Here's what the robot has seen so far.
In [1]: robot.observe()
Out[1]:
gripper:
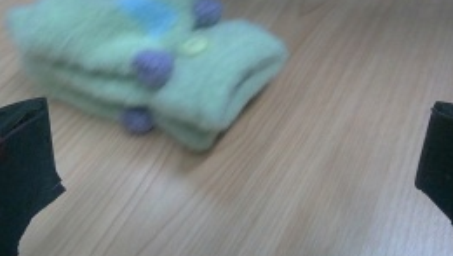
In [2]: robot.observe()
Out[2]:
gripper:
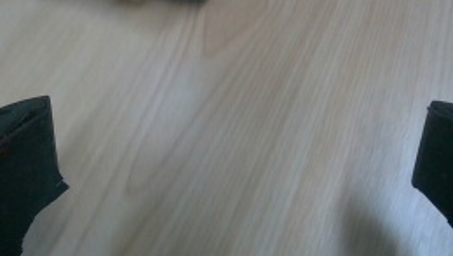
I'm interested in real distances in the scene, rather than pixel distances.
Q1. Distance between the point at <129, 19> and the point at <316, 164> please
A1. 95 mm

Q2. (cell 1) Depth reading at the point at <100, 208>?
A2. 149 mm

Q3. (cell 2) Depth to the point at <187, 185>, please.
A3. 120 mm

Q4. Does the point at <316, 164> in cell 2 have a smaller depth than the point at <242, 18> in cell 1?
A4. yep

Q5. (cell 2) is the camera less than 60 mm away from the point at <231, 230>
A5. nope

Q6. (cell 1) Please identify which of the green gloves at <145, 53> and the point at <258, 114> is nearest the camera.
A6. the green gloves at <145, 53>

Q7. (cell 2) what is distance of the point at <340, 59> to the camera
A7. 140 mm

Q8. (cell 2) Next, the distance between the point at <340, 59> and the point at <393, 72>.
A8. 18 mm

